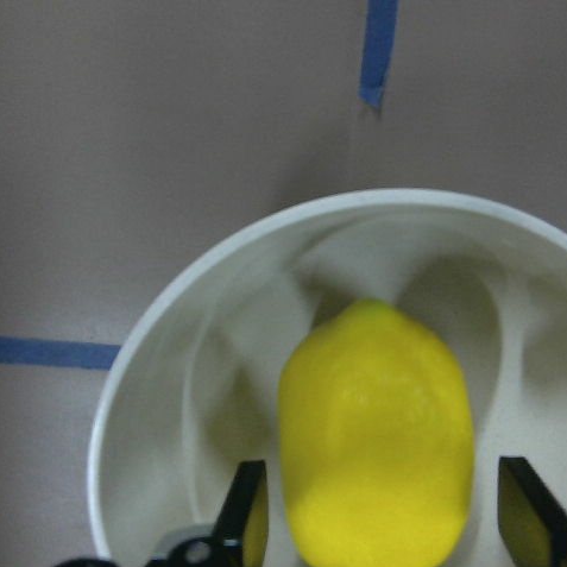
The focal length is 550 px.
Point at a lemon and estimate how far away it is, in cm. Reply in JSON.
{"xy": [378, 457], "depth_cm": 14.7}
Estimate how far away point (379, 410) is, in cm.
14.8
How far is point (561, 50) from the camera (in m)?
0.187
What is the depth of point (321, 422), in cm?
14.9
